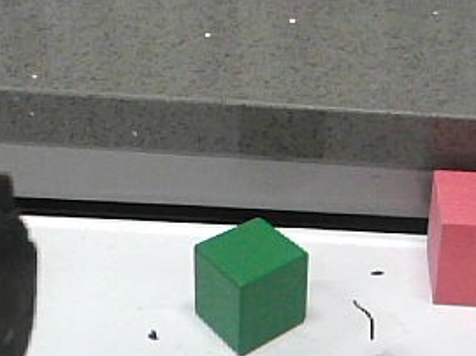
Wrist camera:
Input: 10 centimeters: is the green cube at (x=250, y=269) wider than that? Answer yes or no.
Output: No
